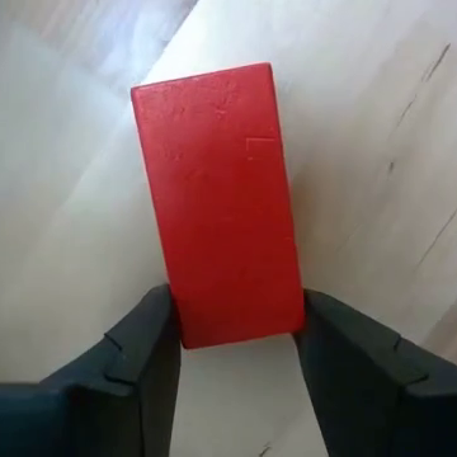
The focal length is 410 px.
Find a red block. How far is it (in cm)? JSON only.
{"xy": [207, 118], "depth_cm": 8.2}
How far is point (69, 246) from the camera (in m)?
0.106
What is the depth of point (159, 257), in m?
0.105
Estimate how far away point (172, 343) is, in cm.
8.6
